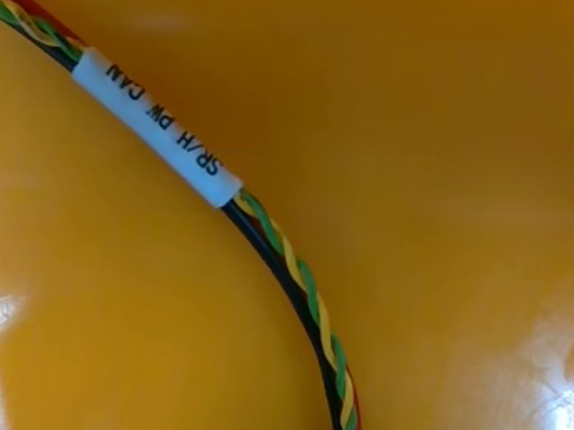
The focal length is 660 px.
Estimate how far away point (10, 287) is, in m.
0.088
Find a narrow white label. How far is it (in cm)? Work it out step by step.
Location: (134, 105)
Edges: (81, 59), (232, 195)
Size in pixels = √((232 - 81)² + (195 - 59)²) = 203 px
Physical size ≈ 2.4 cm
Depth = focal length · physical size / size in pixels = 660 · 2.4 / 203 = 7.8 cm
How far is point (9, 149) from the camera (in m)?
0.083
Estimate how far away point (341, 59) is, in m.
0.083
